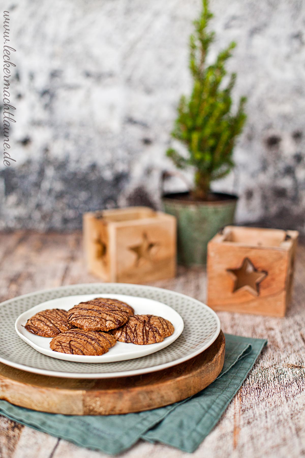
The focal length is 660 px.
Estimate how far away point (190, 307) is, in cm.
70.4
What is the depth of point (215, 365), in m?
0.629
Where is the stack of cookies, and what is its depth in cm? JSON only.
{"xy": [97, 327], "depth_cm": 63.4}
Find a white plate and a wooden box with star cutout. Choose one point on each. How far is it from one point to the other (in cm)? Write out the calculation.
White plate: at (119, 347), depth ≈ 62.6 cm
Wooden box with star cutout: at (131, 245), depth ≈ 92.1 cm
Gap in the image plane ≈ 9.0 cm
Depth gap = 92.1 - 62.6 = 29.5 cm
Total distance = √(gap in the image plane² + depth gap²) = √(9.0² + 29.5²) = 30.8 cm
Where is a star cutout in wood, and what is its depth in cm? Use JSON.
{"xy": [247, 277], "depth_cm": 81.9}
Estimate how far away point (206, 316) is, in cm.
67.8
